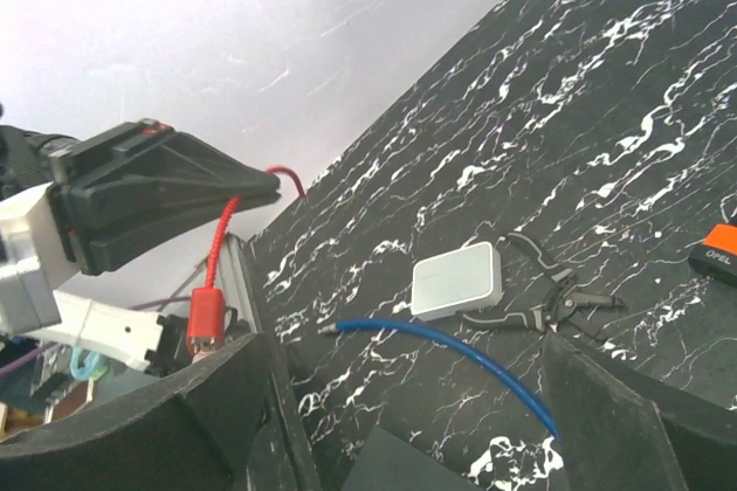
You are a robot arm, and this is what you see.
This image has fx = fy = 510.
To push the lock off the farther of the photo's left and right edges, which side of it do I poke, right or left?
Right.
Starting from the centre of the picture, which direction leads away from the red plug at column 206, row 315, left or right?
Right.
Nudging the red plug so it sits further from the image's vertical centre line means moving it which way, right or left?
Left.
